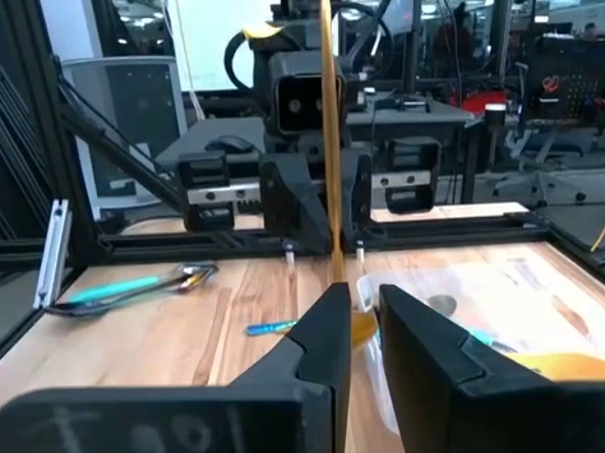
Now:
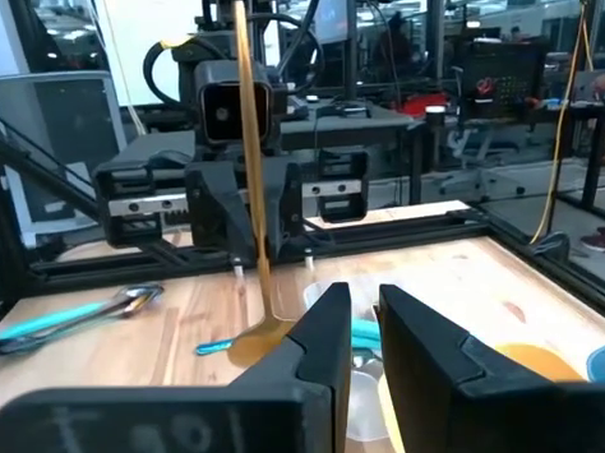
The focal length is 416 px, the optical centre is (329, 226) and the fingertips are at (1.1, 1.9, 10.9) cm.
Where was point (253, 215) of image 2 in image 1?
[329, 207]
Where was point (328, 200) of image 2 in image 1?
[396, 192]
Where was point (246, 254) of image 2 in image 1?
[322, 245]
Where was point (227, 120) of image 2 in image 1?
[299, 112]
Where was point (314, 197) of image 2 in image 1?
[382, 188]
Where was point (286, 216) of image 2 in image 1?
[356, 207]
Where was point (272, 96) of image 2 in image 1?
[345, 88]
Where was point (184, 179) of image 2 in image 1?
[258, 169]
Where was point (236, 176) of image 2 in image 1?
[309, 168]
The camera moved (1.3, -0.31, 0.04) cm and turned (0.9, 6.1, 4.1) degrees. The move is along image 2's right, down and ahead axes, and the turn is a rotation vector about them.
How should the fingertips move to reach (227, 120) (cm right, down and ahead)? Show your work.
Match in image 1: (299, 112)
Lens distortion: small
Corrected for the turn = (299, 112) rotated by (-0.9, -6.1, -4.1) degrees = (246, 121)
Disparity in x = 246 - 227 = 19 px
Pixels from centre = 246 - 329 = -83 px
Depth = (focal length * move right - pixels from centre * move ahead) / disparity = (416 * 1.3 - (-83) * 0.04) / 19 = (540.8 - (-3.32)) / 19 = 544.12 / 19 = 28.6 cm
Right of the camera = (x - centre x) * depth / focal length = (227 - 329) * 28.6 / 416 = -7.0 cm
Down from the camera = (y - centre y) * depth / focal length = (120 - 226) * 28.6 / 416 = -7.3 cm
From the fingertips = (right, down, depth) - fingertips = (-7.0, -7.3, 28.6) - (1.1, 1.9, 10.9) = (-8.1, -9.2, 17.7) cm
If I closed now, would that point be between the fingertips? no
